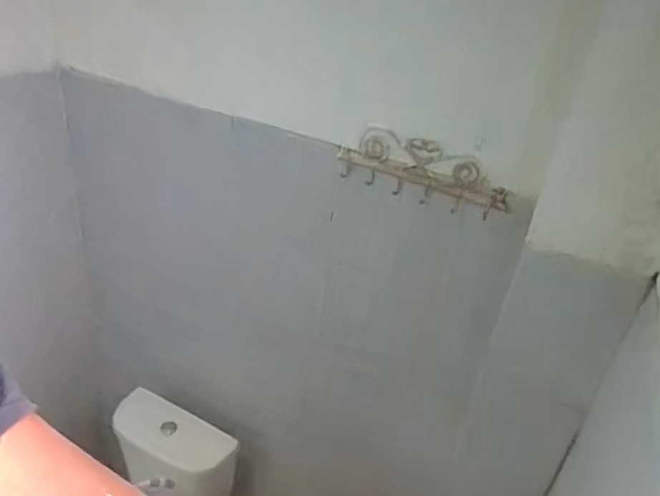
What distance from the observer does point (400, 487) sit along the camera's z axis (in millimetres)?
1383

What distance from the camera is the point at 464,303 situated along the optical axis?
114.2 centimetres

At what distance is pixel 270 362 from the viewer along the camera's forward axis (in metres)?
1.439

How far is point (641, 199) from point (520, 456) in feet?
2.205

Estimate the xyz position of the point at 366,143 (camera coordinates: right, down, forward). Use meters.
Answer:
(0.081, -0.230, 1.184)

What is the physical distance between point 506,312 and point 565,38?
1.915ft

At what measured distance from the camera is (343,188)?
1225 millimetres

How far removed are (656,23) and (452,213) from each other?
1.778ft

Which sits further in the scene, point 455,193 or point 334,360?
point 334,360

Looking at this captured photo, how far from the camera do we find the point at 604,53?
26.38 inches

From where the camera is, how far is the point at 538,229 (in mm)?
886

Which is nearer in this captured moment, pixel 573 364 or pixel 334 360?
pixel 573 364

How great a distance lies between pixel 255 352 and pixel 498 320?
0.656 metres

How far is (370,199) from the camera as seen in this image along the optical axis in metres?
1.202

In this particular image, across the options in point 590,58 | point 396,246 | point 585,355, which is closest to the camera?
point 590,58

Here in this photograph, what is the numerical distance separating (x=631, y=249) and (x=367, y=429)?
816mm

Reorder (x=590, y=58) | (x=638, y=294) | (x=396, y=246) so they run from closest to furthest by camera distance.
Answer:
1. (x=590, y=58)
2. (x=638, y=294)
3. (x=396, y=246)

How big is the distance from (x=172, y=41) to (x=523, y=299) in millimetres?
1004

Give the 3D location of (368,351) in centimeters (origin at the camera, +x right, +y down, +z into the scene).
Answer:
(9.4, 25.3, 131.5)

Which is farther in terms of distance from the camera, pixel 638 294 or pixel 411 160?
pixel 411 160

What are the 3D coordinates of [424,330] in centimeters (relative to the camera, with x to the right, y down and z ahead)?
(21.3, 18.6, 120.7)

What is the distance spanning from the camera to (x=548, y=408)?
110.9cm

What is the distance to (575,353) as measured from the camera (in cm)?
101.4
